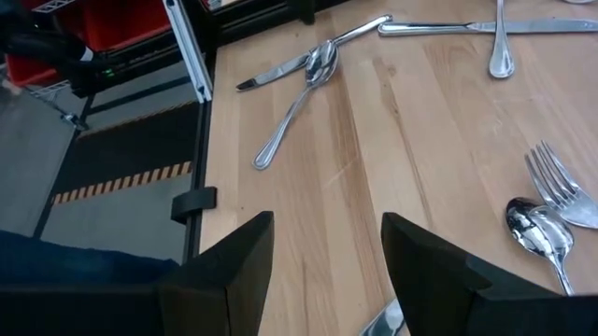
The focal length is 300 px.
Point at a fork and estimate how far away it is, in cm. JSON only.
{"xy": [561, 187], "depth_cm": 23.5}
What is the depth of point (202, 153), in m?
0.382
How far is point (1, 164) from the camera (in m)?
2.114
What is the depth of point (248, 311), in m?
0.071
